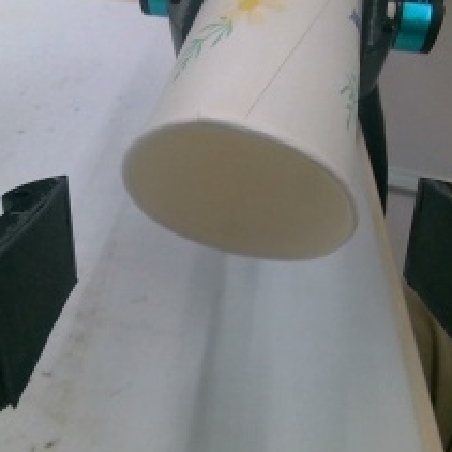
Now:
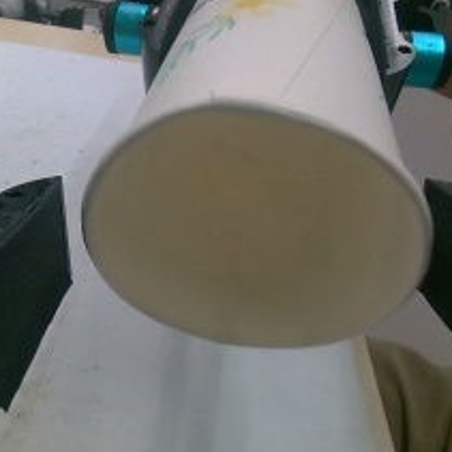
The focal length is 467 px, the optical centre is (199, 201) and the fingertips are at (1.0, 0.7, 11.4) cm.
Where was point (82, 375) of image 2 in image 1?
[132, 305]
